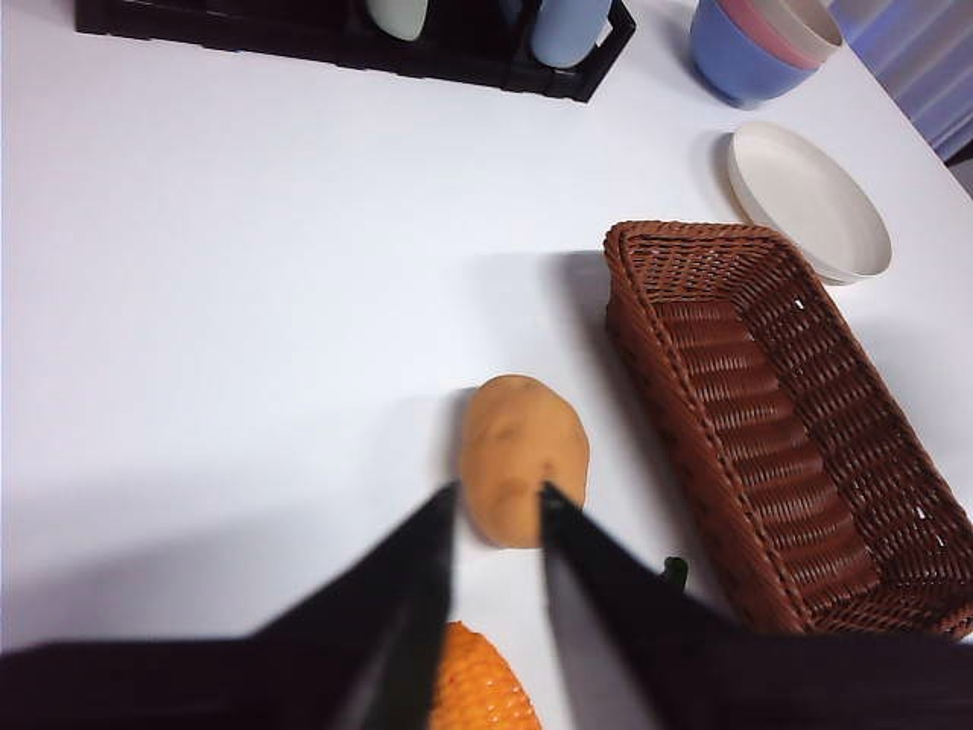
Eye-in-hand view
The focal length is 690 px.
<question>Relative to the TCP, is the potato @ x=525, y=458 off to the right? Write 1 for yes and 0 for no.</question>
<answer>1</answer>
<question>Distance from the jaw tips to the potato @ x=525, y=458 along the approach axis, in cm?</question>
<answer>17.0 centimeters.</answer>
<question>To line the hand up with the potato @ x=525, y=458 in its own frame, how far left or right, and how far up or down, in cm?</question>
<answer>Right by 1.3 centimeters; down by 8.1 centimeters.</answer>
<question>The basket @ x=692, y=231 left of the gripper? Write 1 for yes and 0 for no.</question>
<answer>0</answer>
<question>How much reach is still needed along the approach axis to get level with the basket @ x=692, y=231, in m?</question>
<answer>0.327 meters.</answer>
